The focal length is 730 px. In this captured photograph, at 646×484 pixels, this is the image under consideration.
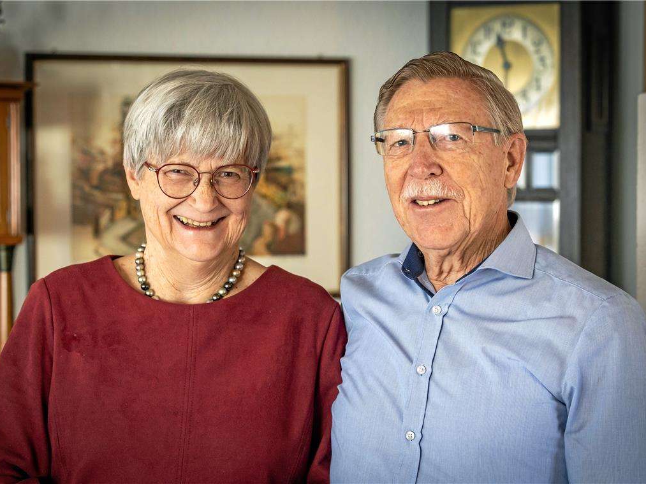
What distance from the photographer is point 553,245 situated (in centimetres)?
266

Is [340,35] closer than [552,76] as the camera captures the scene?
No

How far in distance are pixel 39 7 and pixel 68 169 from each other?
0.67 metres

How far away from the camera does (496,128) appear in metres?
1.40

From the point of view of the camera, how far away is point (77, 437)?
4.64 feet

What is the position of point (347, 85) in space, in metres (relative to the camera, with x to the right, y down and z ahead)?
(0.11, -0.68, 3.15)

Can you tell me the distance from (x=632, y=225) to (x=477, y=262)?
62.5 inches

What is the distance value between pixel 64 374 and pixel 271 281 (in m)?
0.46

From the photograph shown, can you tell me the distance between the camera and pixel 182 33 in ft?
10.2

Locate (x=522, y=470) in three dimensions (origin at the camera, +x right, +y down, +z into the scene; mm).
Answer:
(334, 383, 1220)

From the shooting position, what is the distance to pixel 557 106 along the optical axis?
2646mm

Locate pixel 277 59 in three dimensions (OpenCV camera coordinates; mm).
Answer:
(-196, -779, 3100)

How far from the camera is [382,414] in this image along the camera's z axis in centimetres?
134

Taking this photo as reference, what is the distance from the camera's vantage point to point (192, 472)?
1400 millimetres

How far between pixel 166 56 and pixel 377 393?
2142 millimetres

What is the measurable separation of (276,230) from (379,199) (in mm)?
472

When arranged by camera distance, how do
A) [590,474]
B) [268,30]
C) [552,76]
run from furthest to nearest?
[268,30], [552,76], [590,474]

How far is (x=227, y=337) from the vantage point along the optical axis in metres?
1.48

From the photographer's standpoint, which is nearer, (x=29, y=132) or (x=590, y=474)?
(x=590, y=474)

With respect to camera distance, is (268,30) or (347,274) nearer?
(347,274)

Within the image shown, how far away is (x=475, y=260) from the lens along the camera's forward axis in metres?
1.44

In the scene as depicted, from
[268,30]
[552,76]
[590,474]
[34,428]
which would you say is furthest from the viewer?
[268,30]

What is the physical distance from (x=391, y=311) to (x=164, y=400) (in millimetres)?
480
